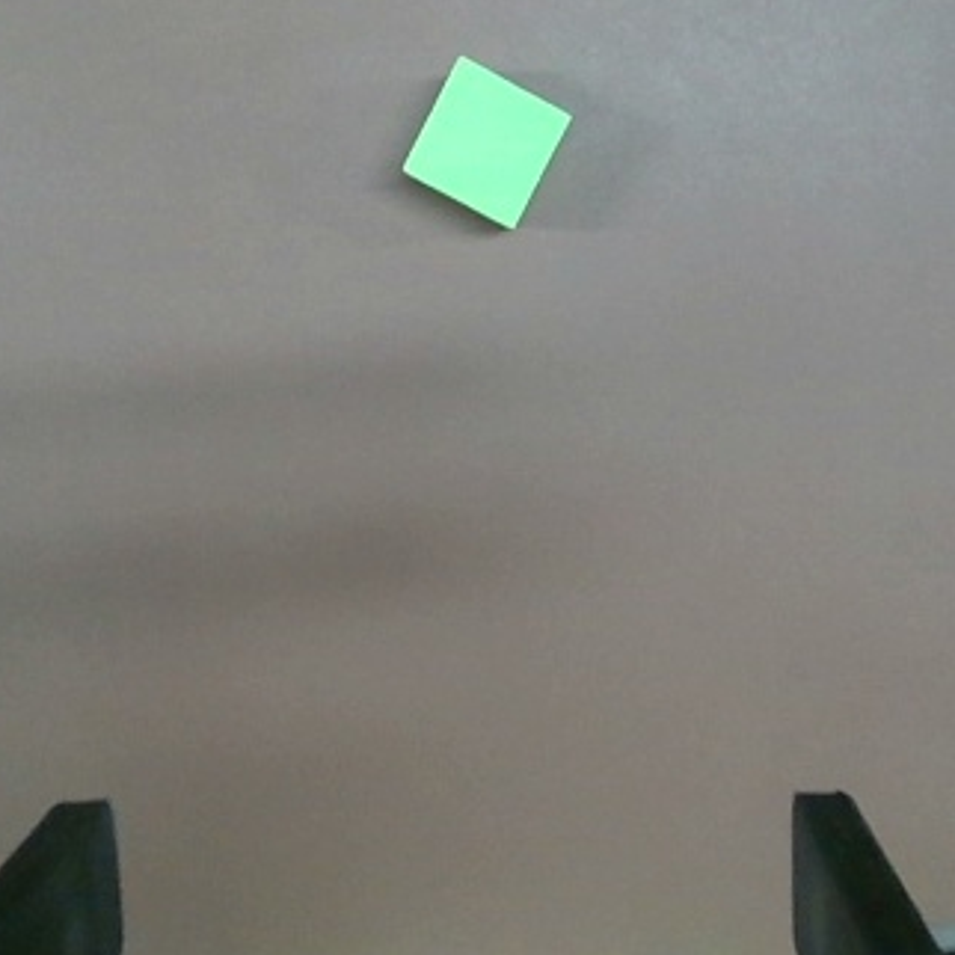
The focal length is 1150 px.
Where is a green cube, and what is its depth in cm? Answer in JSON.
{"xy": [490, 134], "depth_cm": 54.3}
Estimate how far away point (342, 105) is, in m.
0.598
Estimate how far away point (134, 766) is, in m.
0.663
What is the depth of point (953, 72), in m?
0.595
